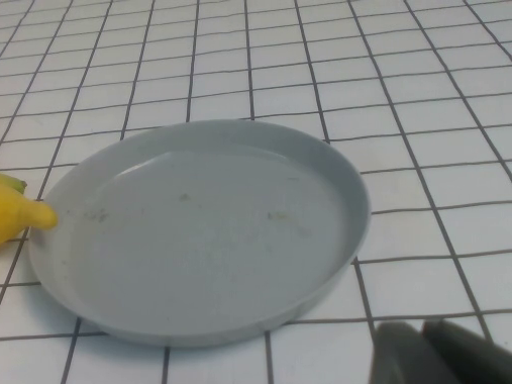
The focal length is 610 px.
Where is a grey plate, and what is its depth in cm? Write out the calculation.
Pixel: (205, 231)
Endpoints: (32, 262), (368, 206)
Span in pixels = √((368 - 32)² + (262 - 206)²) = 341 px
True span ≈ 18.6 cm
Depth = focal length × true span / span in pixels = 610 × 18.6 / 341 = 33.3 cm
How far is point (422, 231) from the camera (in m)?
0.335
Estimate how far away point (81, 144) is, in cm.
46.3
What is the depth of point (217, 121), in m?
0.411
